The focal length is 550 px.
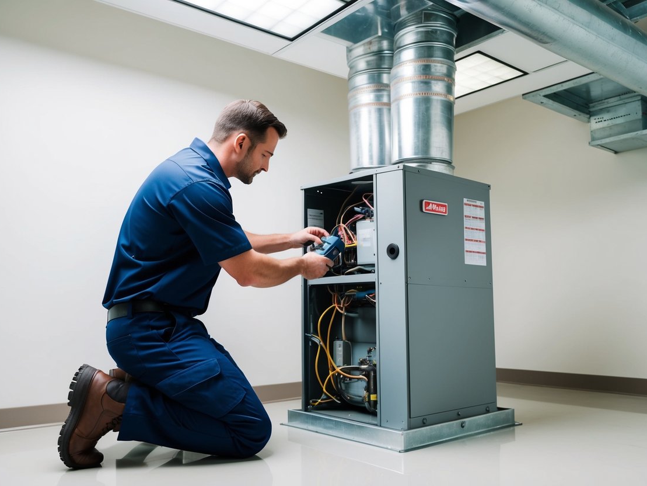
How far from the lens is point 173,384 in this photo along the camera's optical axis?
177 cm

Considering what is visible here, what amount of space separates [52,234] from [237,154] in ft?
4.13

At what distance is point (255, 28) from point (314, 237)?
3.80 ft

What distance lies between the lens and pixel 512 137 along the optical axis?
4.31 meters

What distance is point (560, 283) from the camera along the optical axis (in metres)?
3.92

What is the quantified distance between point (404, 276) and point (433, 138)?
0.69 meters

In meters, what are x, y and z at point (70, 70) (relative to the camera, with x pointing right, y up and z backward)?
(-1.29, 0.88, -2.80)

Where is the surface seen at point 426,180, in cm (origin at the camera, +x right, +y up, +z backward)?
(42, 26, -225)

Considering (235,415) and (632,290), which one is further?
(632,290)

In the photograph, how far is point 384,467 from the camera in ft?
5.90

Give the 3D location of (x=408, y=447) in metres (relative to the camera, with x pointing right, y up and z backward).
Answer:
(0.31, -0.74, -2.00)

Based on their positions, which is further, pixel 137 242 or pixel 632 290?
pixel 632 290

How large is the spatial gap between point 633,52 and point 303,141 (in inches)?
78.8

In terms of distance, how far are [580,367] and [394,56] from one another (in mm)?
2509

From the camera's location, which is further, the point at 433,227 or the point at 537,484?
the point at 433,227

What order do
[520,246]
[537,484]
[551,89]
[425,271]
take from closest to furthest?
[537,484] < [425,271] < [551,89] < [520,246]

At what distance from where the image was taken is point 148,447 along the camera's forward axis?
211 cm

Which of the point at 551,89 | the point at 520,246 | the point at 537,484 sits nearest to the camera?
the point at 537,484

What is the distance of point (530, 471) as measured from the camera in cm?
173

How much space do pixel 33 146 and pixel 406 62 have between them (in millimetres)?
1821

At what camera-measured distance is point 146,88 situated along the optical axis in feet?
10.1

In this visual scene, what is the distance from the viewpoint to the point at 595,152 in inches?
149

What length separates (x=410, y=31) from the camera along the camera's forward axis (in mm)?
2510
